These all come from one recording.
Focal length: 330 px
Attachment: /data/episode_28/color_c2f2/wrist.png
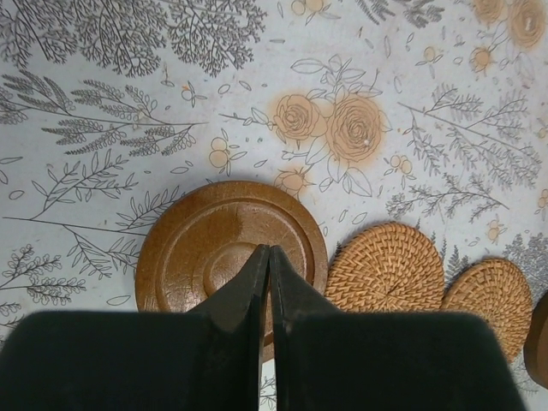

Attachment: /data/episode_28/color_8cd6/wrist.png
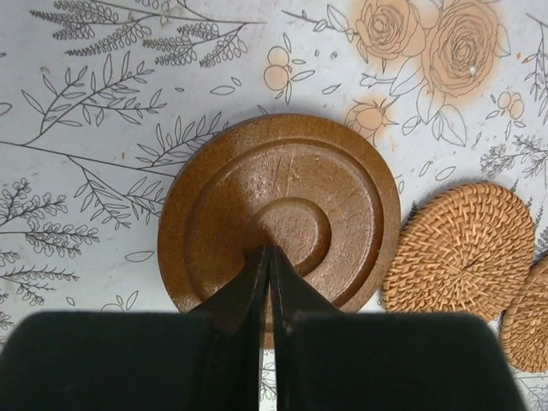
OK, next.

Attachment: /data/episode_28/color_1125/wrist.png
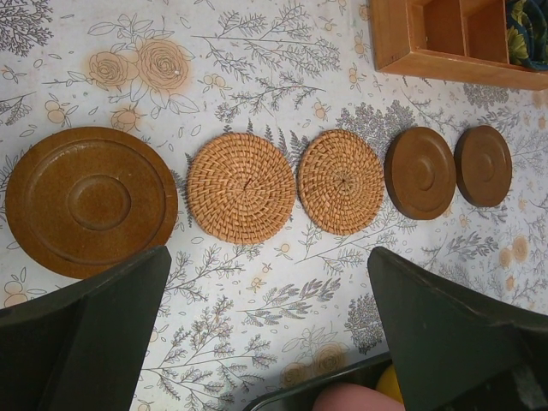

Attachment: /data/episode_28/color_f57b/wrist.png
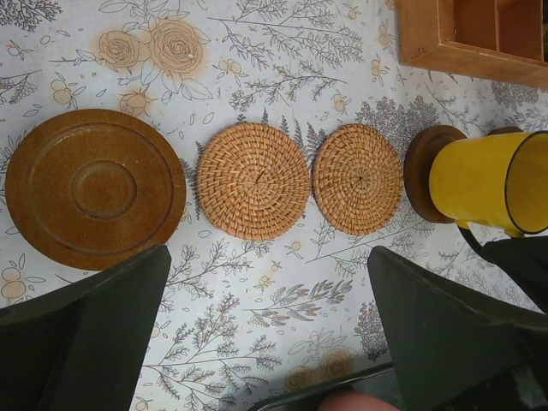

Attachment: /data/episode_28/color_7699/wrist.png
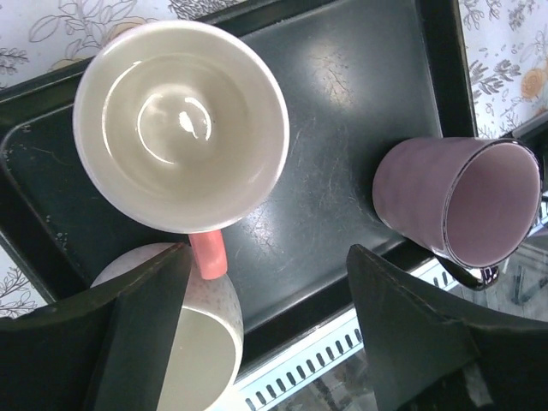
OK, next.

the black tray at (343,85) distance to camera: 25.4cm
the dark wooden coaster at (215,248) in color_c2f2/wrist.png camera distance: 18.1cm
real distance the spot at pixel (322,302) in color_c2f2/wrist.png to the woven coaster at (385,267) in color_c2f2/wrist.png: 15.4cm
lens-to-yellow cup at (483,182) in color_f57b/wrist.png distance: 28.1cm
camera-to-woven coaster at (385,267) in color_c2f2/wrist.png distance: 22.5cm
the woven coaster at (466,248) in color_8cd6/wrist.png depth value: 18.0cm
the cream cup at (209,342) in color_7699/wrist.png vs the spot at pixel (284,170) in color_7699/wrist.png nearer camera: the cream cup at (209,342) in color_7699/wrist.png
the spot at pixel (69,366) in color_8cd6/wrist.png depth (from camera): 3.1cm
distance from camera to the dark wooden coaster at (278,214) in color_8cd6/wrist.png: 14.1cm
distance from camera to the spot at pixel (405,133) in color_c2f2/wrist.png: 22.4cm
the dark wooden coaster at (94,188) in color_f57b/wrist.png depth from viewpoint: 22.4cm
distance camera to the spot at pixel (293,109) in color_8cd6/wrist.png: 13.7cm
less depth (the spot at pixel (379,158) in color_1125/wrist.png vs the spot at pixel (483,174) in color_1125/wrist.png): the spot at pixel (379,158) in color_1125/wrist.png
